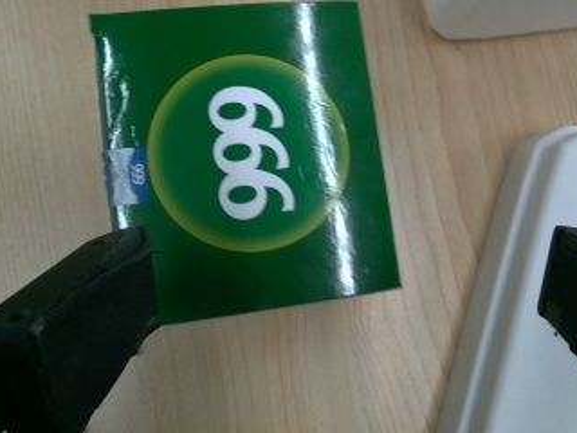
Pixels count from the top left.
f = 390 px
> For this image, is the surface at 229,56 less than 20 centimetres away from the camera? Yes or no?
Yes
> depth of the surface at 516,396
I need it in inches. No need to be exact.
It's about 6 inches away.
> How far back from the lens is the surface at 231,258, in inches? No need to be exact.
4 inches, roughly.
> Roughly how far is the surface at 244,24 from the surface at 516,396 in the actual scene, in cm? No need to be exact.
17 centimetres
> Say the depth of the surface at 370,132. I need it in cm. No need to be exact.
That's 11 centimetres.
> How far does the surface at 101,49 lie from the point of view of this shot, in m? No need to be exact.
0.11 metres from the camera.
